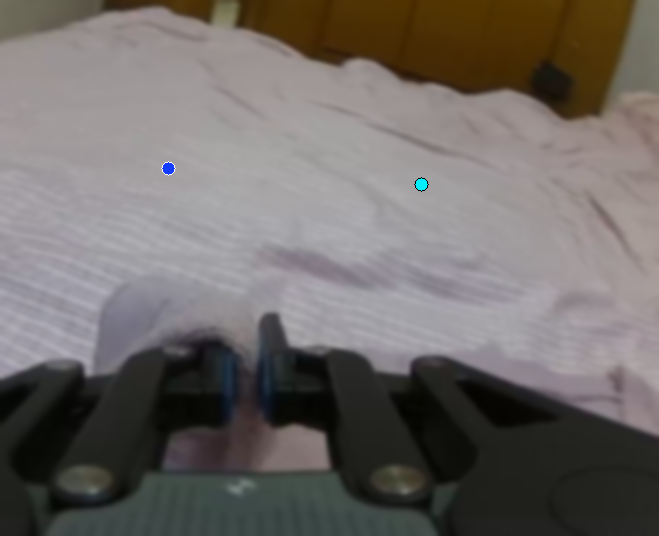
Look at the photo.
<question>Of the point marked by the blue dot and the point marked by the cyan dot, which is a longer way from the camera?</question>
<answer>point marked by the cyan dot</answer>
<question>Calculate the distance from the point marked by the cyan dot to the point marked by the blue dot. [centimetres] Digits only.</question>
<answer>36.0</answer>
